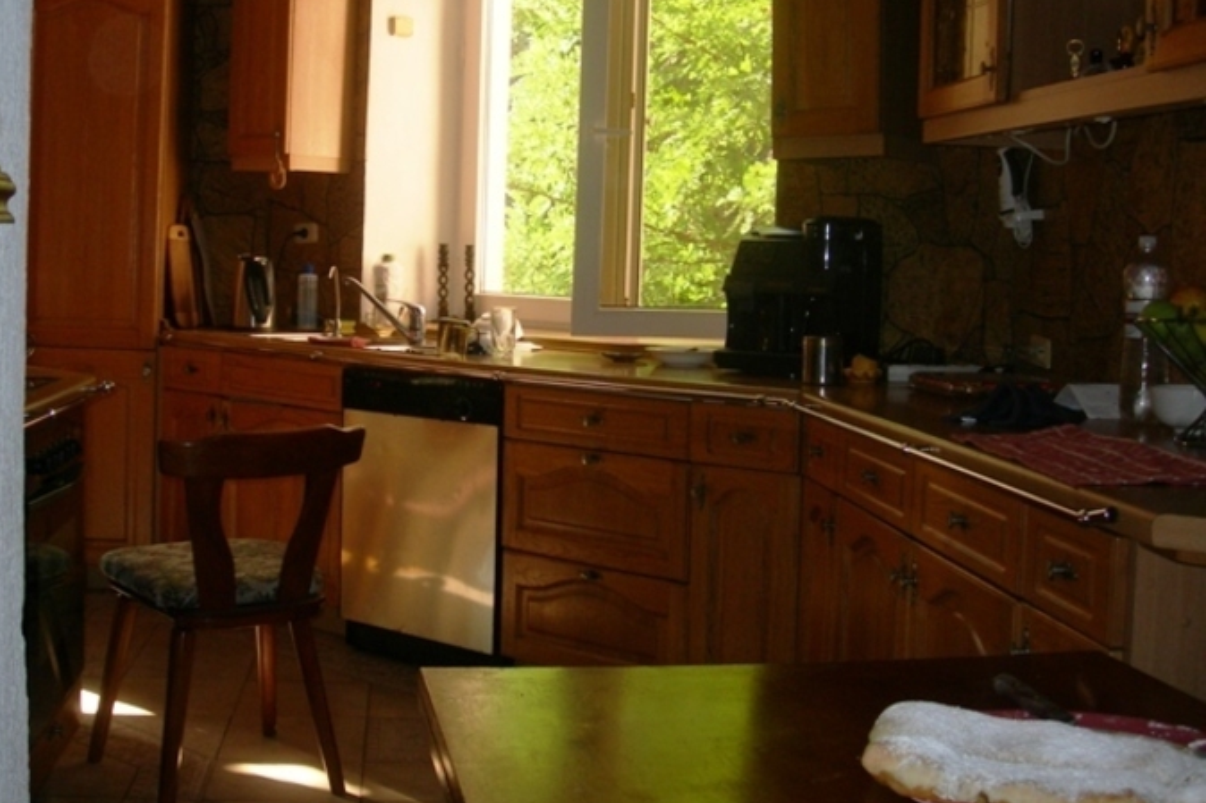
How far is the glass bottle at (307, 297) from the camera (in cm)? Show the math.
Edge pixels: (307, 263), (307, 331)
Physical span ≈ 23.3 cm
Apparent span = 331 − 263 = 68 px
Focal length ≈ 1570 px
Distance = focal length × physical span / apparent span = 1570 × 23.3 / 68 = 538.0 cm
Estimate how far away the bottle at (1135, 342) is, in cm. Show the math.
Edge pixels: (1147, 233), (1141, 422)
Physical span ≈ 35.8 cm
Apparent span = √((1147 − 1141)² + (422 − 233)²) = 189 px
Distance = focal length × physical span / apparent span = 1570 × 35.8 / 189 = 297.4 cm
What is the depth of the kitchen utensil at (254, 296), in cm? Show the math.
Edge pixels: (257, 254), (253, 330)
Physical span ≈ 26.4 cm
Apparent span = √((257 − 253)² + (330 − 254)²) = 76 px
Distance = focal length × physical span / apparent span = 1570 × 26.4 / 76 = 545.4 cm
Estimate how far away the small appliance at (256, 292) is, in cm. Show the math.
Edge pixels: (257, 254), (253, 330)
Physical span ≈ 26.4 cm
Apparent span = √((257 − 253)² + (330 − 254)²) = 76 px
Distance = focal length × physical span / apparent span = 1570 × 26.4 / 76 = 545.4 cm
